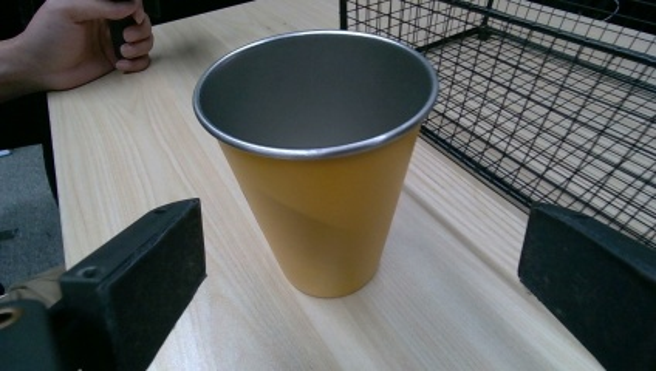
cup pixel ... (317,155)
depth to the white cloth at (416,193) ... not in frame
